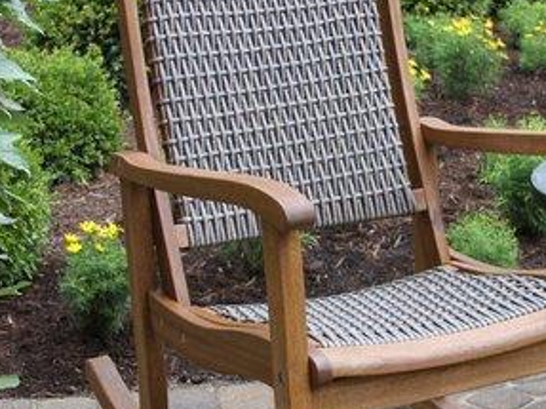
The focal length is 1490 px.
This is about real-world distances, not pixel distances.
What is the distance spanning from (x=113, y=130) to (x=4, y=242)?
2.95 ft

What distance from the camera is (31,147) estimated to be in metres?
4.35

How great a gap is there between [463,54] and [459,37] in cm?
9

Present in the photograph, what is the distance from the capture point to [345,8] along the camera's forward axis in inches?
126

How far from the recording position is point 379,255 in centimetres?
405

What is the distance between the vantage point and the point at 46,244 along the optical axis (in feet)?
12.9

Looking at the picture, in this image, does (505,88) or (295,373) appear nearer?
(295,373)

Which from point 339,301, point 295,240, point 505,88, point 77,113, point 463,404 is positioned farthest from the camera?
point 505,88

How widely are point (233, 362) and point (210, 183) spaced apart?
0.31 meters

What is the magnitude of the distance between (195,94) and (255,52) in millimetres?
177

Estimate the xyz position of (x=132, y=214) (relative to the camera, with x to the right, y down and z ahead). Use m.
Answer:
(-0.26, 0.02, 2.82)

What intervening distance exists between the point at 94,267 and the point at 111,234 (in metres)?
0.23

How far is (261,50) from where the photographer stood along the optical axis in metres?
3.10

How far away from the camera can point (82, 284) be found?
3458 millimetres

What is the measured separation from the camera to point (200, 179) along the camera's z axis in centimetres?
249

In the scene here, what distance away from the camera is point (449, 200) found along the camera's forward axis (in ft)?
14.5

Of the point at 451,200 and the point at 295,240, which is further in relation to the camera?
the point at 451,200

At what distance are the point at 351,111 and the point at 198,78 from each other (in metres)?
0.35

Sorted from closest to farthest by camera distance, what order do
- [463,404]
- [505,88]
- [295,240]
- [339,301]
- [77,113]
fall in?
[295,240]
[339,301]
[463,404]
[77,113]
[505,88]

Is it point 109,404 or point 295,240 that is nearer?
point 295,240

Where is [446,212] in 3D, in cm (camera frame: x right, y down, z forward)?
(51, 2, 435)

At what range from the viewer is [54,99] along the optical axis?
4.37m

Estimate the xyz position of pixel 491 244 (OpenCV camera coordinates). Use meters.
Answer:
(0.57, 0.10, 3.84)
